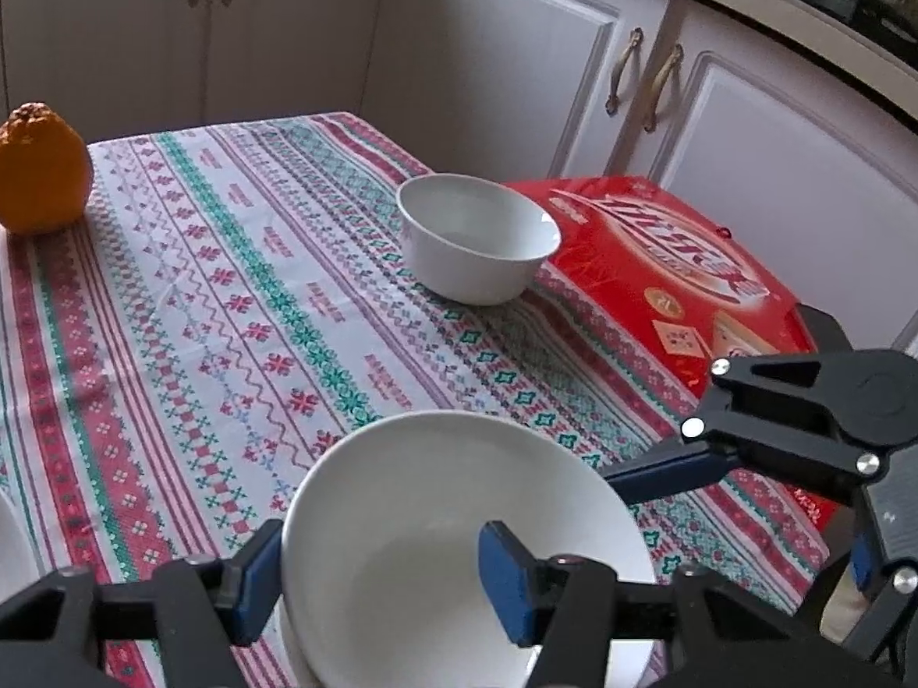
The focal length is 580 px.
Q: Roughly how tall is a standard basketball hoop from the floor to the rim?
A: About 10 feet (3.05 m)
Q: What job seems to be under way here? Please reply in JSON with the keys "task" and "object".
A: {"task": "grasping or handling a bowl", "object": "white bowl"}
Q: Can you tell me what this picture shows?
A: A robot gripper is at a white bowl on a table with a patterned cloth, with another white bowl, an orange fruit and a red package nearby and a second dark gripper arm at the right.
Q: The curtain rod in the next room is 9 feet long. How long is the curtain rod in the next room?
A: 9 feet
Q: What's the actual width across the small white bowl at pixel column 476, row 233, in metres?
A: ~0.087 meters
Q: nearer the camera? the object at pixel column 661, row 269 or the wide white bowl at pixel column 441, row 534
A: the wide white bowl
